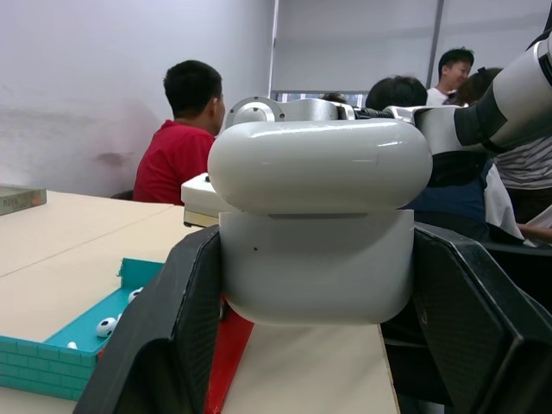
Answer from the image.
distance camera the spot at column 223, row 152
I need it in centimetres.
Approx. 8 centimetres.
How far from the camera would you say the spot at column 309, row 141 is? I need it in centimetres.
Approx. 7 centimetres.
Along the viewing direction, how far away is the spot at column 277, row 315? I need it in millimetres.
Approx. 86 millimetres.
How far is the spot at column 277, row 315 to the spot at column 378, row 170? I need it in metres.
Approx. 0.04 metres.
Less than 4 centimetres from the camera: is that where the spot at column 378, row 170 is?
No.
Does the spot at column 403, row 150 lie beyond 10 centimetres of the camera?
No.
